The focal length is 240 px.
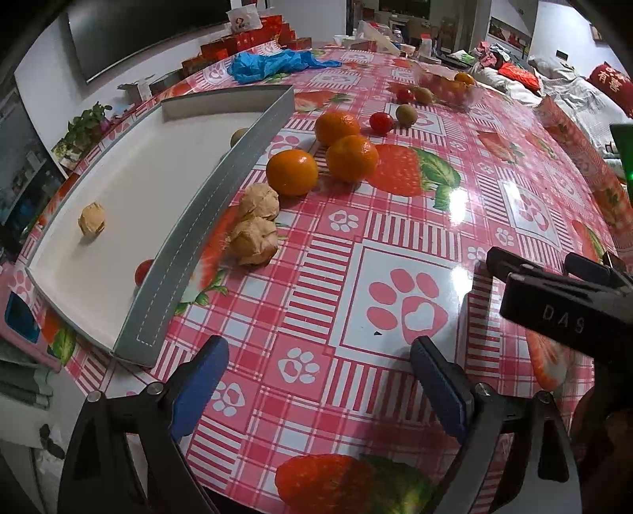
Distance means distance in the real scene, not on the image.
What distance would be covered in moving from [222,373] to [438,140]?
0.915 ft

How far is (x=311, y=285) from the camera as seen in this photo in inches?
5.26

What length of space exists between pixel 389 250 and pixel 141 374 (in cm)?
16.7

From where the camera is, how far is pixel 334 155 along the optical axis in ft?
0.506

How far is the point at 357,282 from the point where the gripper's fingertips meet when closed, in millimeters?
36

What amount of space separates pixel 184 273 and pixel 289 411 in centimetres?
9.5

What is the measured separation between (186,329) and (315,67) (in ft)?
1.634

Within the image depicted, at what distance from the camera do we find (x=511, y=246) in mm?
144

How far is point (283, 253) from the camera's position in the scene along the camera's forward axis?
144mm

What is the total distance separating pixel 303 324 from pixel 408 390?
6.3cm

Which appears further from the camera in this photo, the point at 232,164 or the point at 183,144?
the point at 183,144

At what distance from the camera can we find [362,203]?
0.163 m

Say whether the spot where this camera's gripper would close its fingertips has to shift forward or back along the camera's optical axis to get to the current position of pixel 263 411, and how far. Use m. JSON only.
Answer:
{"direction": "back", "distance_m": 0.031}

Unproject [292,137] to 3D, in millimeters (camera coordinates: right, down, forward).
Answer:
(-25, -129, 210)

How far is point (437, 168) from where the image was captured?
0.186 m

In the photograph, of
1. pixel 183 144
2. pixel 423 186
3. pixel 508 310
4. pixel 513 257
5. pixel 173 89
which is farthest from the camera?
pixel 173 89

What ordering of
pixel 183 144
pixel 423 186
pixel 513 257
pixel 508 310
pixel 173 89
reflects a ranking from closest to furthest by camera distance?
1. pixel 508 310
2. pixel 513 257
3. pixel 423 186
4. pixel 183 144
5. pixel 173 89

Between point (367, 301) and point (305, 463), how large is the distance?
90mm

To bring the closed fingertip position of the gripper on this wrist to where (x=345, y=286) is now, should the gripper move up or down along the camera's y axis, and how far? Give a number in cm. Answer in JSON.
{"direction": "up", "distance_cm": 2.6}

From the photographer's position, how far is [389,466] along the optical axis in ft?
0.273

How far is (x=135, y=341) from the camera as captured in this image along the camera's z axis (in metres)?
0.090

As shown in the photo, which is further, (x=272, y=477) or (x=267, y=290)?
(x=267, y=290)

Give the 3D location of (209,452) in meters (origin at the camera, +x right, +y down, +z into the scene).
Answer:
(-0.054, 0.090, 0.087)

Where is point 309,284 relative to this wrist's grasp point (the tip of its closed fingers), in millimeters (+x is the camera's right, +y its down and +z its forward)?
(-4, -27, 4)

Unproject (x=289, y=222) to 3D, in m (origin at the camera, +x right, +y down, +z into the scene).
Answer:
(-0.019, -0.031, 0.156)

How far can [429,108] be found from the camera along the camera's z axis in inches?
10.15
